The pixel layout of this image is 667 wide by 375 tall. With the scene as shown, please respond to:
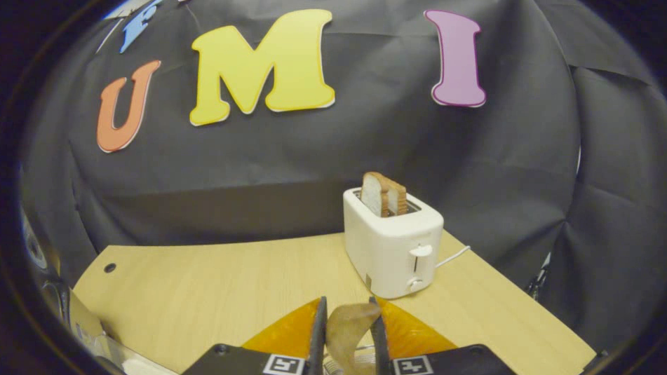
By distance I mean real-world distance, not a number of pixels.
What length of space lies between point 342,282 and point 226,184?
14.22 inches

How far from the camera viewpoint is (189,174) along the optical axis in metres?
0.499

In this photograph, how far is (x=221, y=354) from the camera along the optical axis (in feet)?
0.187

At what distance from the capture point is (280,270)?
17.80 inches

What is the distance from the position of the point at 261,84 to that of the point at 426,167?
43.8 centimetres

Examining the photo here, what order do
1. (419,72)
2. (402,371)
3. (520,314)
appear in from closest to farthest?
(402,371), (520,314), (419,72)

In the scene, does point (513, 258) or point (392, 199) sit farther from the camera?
point (513, 258)

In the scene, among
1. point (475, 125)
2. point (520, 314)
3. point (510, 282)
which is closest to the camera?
point (520, 314)

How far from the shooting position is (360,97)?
17.72 inches

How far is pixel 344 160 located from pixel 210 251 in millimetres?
436

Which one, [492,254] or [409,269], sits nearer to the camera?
[409,269]

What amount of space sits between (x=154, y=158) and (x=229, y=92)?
11.36 inches

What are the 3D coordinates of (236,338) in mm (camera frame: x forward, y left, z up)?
(259, 157, -256)

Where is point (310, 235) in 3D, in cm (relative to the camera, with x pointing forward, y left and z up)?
(59.3, 6.1, -13.9)

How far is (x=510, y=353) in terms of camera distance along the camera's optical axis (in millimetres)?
168

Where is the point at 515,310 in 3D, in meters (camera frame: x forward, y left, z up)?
(0.254, -0.324, -0.232)

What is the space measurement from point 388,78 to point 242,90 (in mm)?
315

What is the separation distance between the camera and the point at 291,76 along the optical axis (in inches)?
17.34

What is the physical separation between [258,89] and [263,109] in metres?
0.057

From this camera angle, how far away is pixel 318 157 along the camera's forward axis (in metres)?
0.498

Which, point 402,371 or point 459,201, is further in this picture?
point 459,201

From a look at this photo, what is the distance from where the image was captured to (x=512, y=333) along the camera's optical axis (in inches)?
8.08

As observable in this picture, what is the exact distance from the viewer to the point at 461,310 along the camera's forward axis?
0.289 metres
